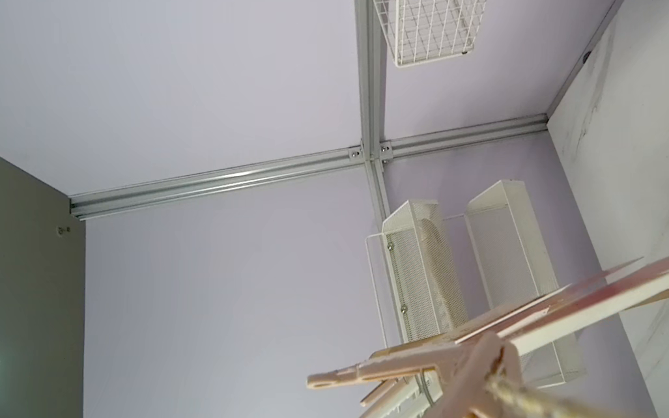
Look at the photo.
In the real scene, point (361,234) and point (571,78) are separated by 51cm, point to point.
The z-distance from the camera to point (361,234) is 89cm.
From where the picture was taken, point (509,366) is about 10cm away.
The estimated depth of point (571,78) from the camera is 77cm.
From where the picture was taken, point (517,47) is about 69cm away.
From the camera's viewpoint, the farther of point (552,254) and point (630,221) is point (552,254).
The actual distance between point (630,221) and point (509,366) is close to 71cm.
